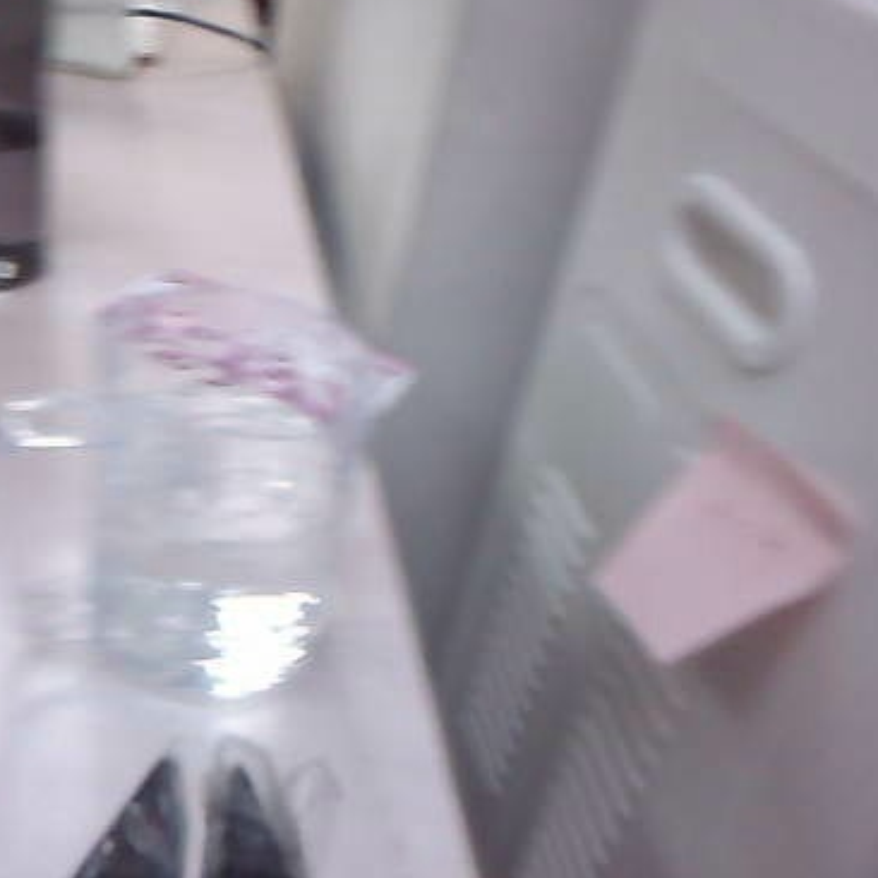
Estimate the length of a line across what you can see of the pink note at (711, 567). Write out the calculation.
Physical size ~ 7.3 cm
Edges: (639, 640), (803, 476)
Size in pixels = sqrt((803 - 639)**2 + (640 - 476)**2) = 232 px
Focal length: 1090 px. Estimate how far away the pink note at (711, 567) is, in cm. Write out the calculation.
Depth = focal length * physical size / size in pixels = 1090 * 7.3 / 232 = 34.3 cm
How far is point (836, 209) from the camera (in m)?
0.322
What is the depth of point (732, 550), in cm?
34.1
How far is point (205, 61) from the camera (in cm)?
82.9
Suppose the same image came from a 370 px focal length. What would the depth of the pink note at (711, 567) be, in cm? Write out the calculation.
Depth = focal length * physical size / size in pixels = 370 * 7.3 / 232 = 11.6 cm
